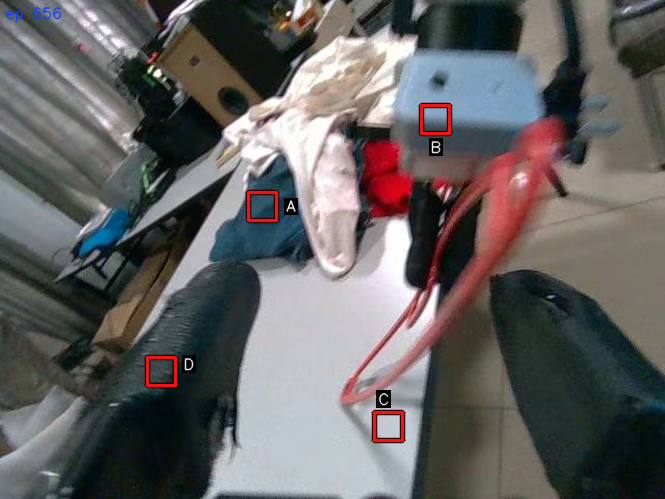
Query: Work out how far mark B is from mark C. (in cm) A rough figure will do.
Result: 28
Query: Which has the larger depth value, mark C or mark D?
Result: mark C
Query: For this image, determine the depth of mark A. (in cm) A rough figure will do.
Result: 63
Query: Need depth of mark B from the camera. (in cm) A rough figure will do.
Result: 13
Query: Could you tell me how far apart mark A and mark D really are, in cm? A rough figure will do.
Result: 58
